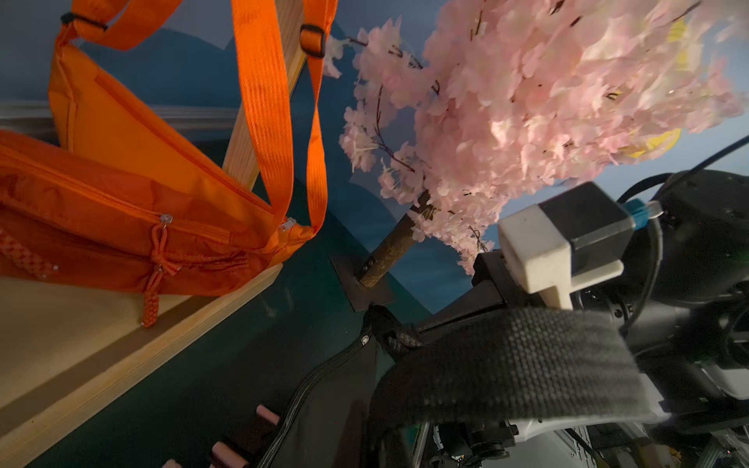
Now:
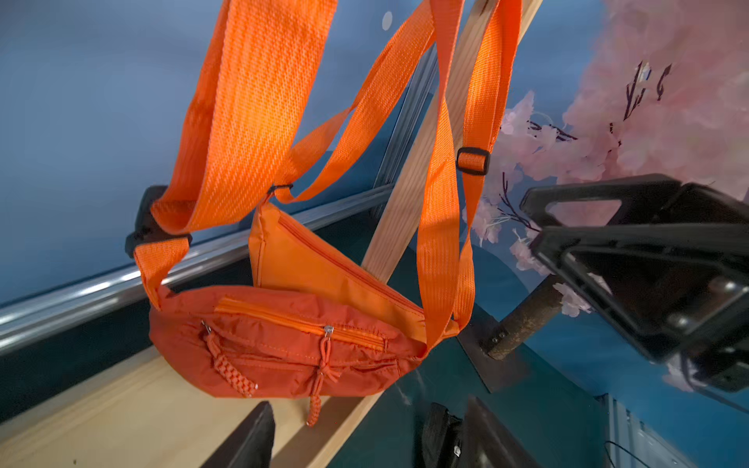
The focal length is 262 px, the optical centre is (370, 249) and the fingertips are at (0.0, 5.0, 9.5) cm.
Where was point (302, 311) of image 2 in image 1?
[129, 193]
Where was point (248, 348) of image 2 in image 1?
[42, 221]
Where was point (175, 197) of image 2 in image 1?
out of view
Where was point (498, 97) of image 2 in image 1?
out of view
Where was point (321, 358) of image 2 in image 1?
[153, 247]
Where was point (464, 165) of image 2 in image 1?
[306, 45]
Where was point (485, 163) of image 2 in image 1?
[321, 42]
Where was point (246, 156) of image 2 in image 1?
out of view
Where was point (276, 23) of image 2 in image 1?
out of view
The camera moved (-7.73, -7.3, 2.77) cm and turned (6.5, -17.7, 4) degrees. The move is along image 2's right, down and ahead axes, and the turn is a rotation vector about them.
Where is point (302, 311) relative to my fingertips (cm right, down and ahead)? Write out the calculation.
Match in image 1: (129, 193)
Lens distortion: small, but non-square pixels can throw off triangulation
Depth ≈ 30.2 cm
Right of the camera ≈ -7.8 cm
Down from the camera ≈ 6.6 cm
From the fingertips = (right, down, depth) - fingertips = (-7.8, 6.6, 30.2) - (0.0, 5.0, 9.5) = (-7.8, 1.6, 20.7) cm
Between the fingers? no
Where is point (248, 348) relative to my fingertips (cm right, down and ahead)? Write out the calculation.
Match in image 1: (42, 221)
Lens distortion: small, but non-square pixels can throw off triangulation
Depth ≈ 26.5 cm
Right of the camera ≈ -12.3 cm
Down from the camera ≈ 9.3 cm
From the fingertips = (right, down, depth) - fingertips = (-12.3, 9.3, 26.5) - (0.0, 5.0, 9.5) = (-12.3, 4.3, 17.0) cm
Between the fingers? no
